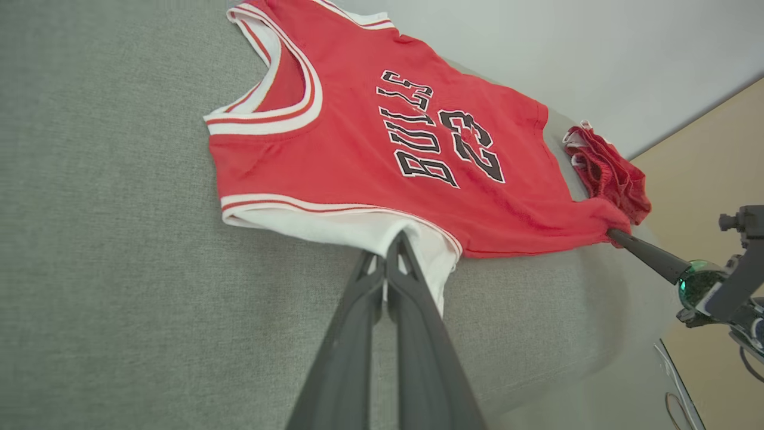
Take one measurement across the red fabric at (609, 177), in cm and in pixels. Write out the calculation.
Physical size ≈ 14.7 cm
Edges: (575, 146), (648, 213)
Size in pixels = sqrt((648 - 575)^2 + (213 - 146)^2) = 99 px
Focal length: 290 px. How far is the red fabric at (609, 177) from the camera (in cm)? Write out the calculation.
Distance = focal length * physical size / size in pixels = 290 * 14.7 / 99 = 43.1 cm
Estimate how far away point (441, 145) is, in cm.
28.7
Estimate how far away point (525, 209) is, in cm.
29.6
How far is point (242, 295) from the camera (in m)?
0.158
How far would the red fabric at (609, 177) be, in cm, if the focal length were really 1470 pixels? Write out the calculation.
Distance = focal length * physical size / size in pixels = 1470 * 14.7 / 99 = 218.3 cm
